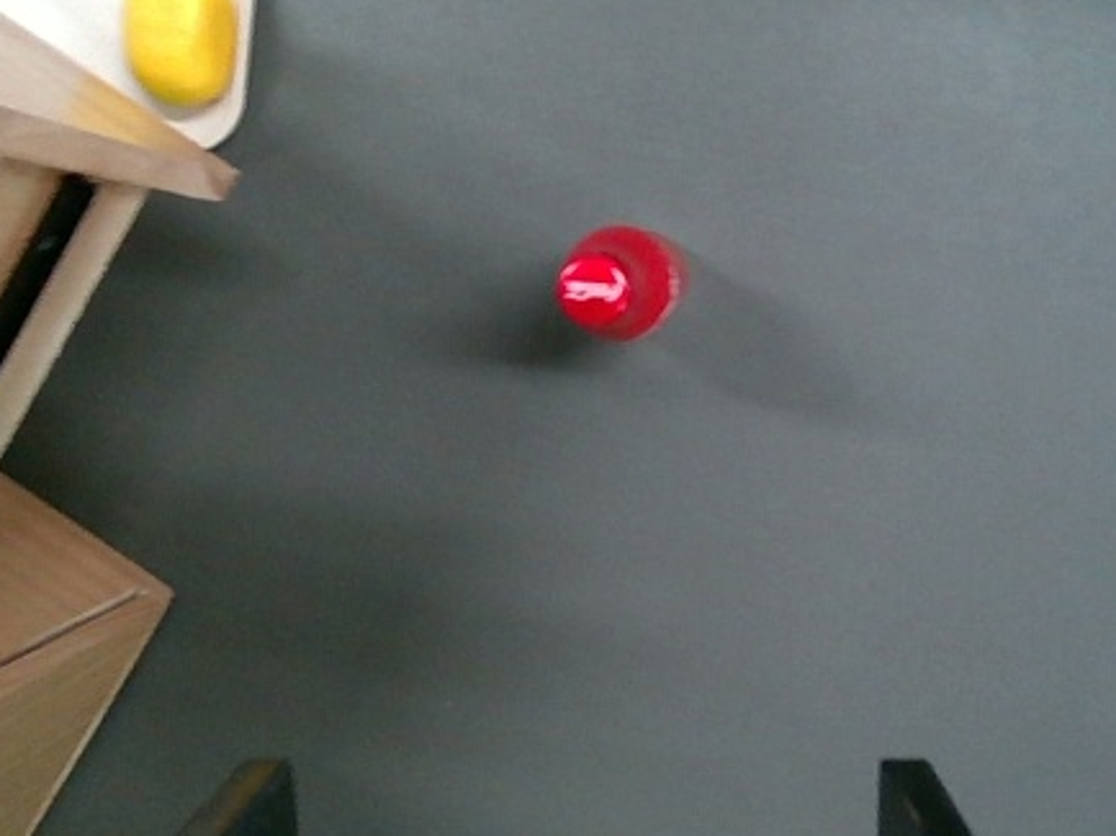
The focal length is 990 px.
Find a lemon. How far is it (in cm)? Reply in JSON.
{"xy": [181, 27], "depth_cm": 50.9}
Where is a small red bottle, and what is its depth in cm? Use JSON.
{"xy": [621, 284], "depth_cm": 36.9}
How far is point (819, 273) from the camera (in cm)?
55.0
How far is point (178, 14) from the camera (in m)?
0.51
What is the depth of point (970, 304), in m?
0.55
